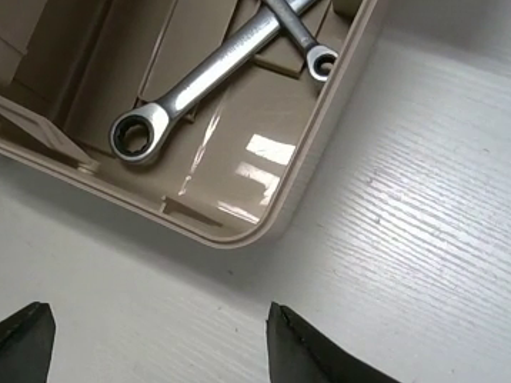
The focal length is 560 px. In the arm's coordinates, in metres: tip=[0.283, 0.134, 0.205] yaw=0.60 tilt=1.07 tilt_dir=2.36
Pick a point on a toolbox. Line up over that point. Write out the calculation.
Toolbox: pixel (26, 23)
Going straight down, the gripper lands at: (276, 331)
Offset right in the picture ≈ -0.089 m
Offset up in the picture ≈ 0.135 m
Picture right, in the arm's axes = (cos(yaw), sin(yaw)) = (cos(0.60), sin(0.60)) = (0.825, 0.565)
Picture up, in the arm's axes = (-sin(yaw), cos(yaw)) = (-0.565, 0.825)
Move = offset right × picture right + offset up × picture up = -0.089 × (0.825, 0.565) + 0.135 × (-0.565, 0.825) = (-0.150, 0.061) m
New position = tip + move = (0.283, 0.134) + (-0.150, 0.061) = (0.133, 0.195) m
Distance to move = √((-0.150)² + 0.061²) = 0.162 m
Lined up already (within 0.02 m)? 0.162 ≥ 0.02, so no
